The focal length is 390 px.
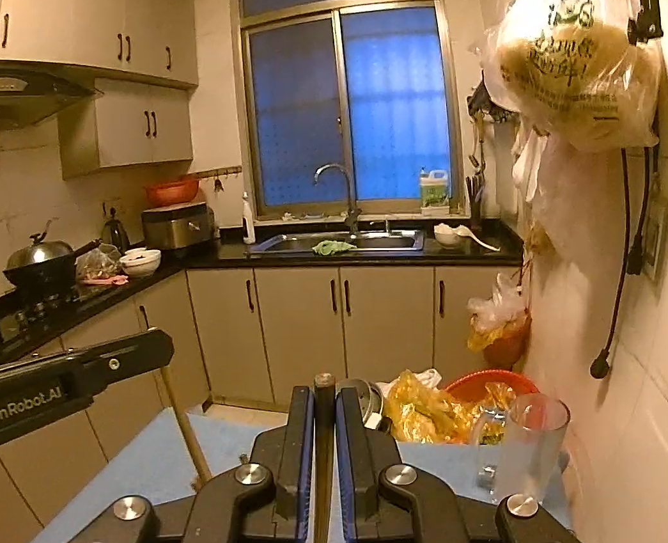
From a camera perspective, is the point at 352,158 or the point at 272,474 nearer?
the point at 272,474

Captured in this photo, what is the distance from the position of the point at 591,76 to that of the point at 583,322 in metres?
0.532

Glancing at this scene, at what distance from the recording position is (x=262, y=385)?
5.873 feet

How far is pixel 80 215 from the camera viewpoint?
1.646 metres

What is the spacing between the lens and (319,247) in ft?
5.001

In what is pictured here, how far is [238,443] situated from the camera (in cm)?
58.9

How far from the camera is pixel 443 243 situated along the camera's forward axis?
147.1cm

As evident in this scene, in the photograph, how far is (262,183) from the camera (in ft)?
7.295

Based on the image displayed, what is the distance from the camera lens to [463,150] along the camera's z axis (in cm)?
178.7

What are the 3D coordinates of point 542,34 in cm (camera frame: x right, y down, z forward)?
(25.3, -29.0, 36.5)

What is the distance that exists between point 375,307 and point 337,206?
80.1 centimetres

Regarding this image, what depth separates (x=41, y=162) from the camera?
1.384m

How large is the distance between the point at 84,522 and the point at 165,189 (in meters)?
1.799

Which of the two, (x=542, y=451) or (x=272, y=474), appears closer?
(x=272, y=474)

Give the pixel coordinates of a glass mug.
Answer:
(531, 444)

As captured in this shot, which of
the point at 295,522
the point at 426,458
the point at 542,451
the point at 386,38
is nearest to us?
the point at 295,522

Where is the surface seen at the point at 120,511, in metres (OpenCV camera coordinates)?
(-0.041, 0.046, 0.058)

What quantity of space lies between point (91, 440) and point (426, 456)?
3.851 feet
